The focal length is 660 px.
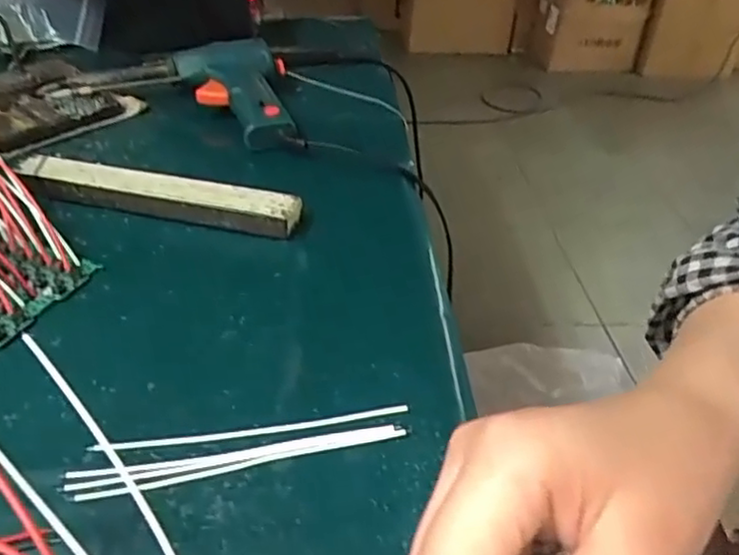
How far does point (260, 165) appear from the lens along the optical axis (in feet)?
1.678

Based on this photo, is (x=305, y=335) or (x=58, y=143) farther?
(x=58, y=143)

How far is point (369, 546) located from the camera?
259mm

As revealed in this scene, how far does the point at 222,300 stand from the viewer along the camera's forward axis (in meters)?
0.382

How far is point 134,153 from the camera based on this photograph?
1.670 ft

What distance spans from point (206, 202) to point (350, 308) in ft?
0.424

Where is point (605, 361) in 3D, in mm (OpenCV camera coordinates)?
(408, 146, 1149)

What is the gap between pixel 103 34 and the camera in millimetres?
668

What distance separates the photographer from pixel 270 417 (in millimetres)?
310

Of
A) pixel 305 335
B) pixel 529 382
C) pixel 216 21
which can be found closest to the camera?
pixel 305 335

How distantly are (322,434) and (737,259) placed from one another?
0.699 ft

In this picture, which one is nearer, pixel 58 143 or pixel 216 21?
pixel 58 143

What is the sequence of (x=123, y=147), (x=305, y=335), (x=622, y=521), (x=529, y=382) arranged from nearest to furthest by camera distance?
(x=622, y=521) < (x=305, y=335) < (x=123, y=147) < (x=529, y=382)

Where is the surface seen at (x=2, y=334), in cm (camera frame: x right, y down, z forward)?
(-19.1, 3.0, 34.6)

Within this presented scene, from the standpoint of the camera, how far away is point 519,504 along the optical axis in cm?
17.2

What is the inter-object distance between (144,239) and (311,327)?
0.469ft

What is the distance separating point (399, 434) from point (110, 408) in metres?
0.137

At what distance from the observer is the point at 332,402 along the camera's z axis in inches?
12.61

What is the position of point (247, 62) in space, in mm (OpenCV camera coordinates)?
(-107, -188, 581)

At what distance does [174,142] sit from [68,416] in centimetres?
28.7

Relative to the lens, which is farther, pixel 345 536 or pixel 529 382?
pixel 529 382

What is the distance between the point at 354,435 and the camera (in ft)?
0.995

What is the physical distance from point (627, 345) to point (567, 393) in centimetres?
42.8
